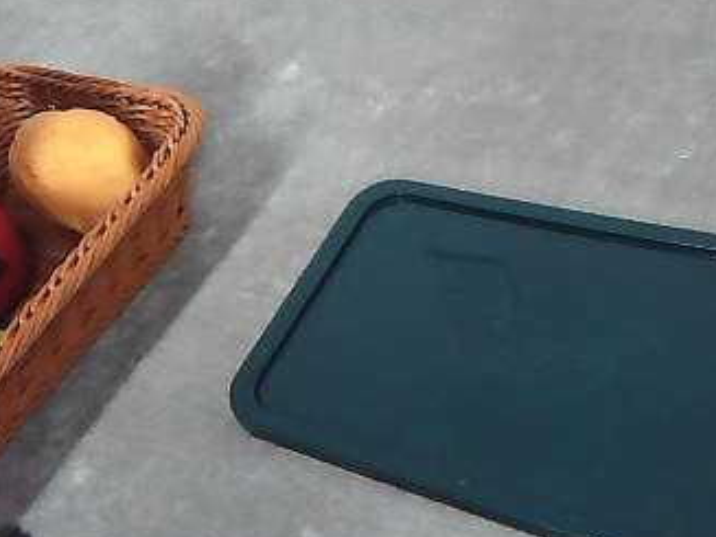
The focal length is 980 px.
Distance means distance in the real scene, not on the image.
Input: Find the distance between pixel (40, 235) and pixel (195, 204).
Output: Roughly 3.6 in.
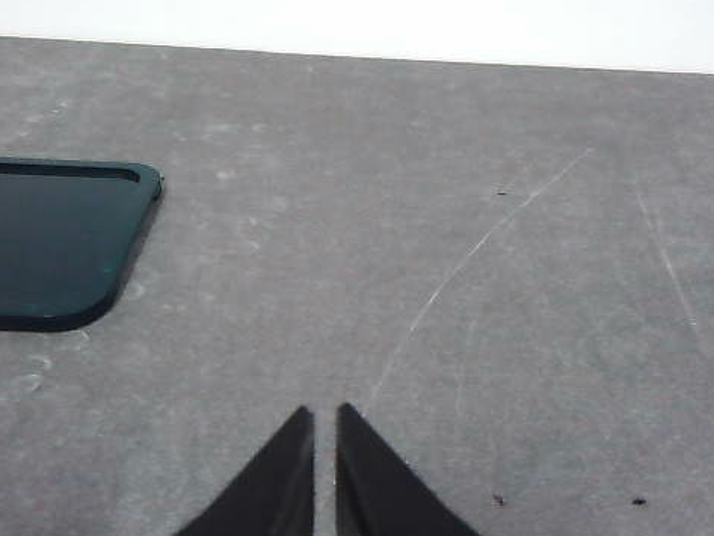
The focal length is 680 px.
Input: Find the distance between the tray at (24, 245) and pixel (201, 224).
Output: Roughly 3.8 in.
